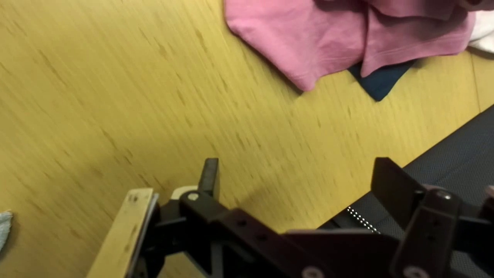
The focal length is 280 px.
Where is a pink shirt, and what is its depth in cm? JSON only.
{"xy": [314, 36], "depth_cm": 23.1}
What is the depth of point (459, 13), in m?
0.220
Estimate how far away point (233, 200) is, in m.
0.279
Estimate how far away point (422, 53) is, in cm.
24.6
